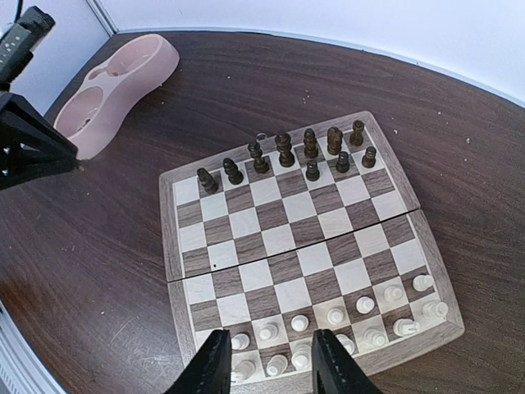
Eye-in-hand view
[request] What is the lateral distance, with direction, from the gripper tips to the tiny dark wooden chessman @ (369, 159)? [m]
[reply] 0.110 m to the right
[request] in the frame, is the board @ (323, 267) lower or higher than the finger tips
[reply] Higher
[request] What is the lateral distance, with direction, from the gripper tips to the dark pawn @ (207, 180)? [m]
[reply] 0.067 m to the left
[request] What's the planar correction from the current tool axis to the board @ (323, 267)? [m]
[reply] 0.054 m to the right and 0.084 m down
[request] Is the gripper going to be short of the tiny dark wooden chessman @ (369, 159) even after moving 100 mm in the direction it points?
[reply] Yes
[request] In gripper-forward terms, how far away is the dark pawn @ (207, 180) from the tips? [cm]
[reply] About 21.5 cm
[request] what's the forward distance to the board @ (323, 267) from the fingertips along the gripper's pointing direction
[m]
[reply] About 0.151 m
